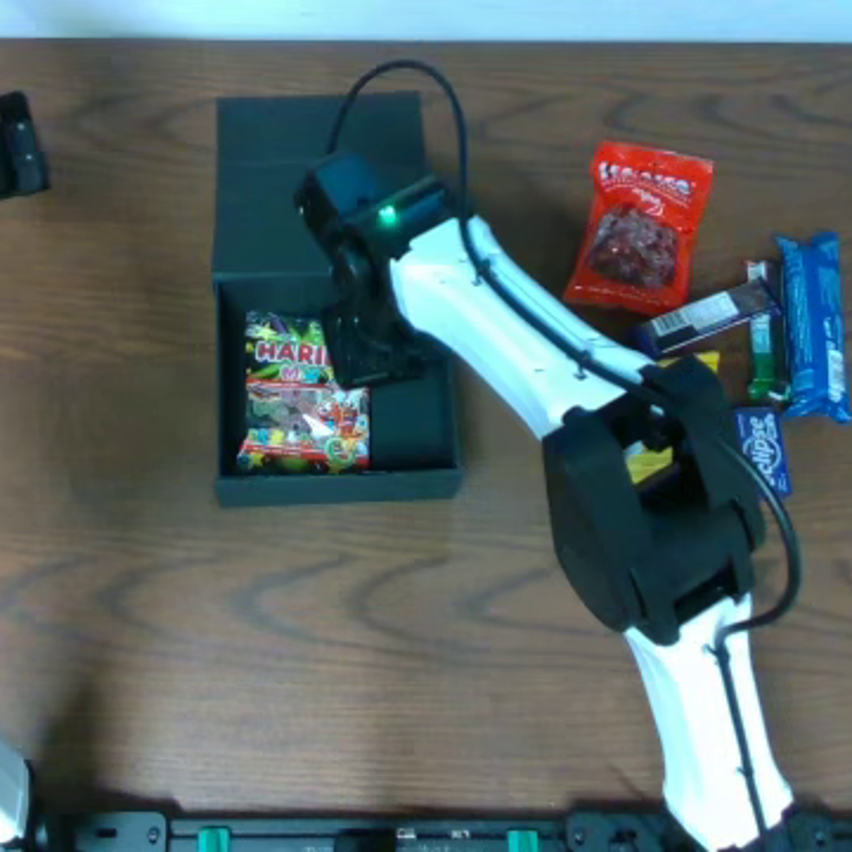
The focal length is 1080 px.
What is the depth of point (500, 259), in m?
0.625
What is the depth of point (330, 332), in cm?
84.3
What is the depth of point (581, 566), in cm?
57.6
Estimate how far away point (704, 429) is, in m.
0.531
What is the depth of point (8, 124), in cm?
72.4
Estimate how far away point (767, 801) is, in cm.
66.0
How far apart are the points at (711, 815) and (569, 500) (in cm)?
25.1
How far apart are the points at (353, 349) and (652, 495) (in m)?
0.328
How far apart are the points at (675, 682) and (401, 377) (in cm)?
33.7
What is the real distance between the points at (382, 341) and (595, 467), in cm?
29.7
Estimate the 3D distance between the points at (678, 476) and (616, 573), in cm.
7.2
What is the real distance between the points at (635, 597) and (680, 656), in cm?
6.2
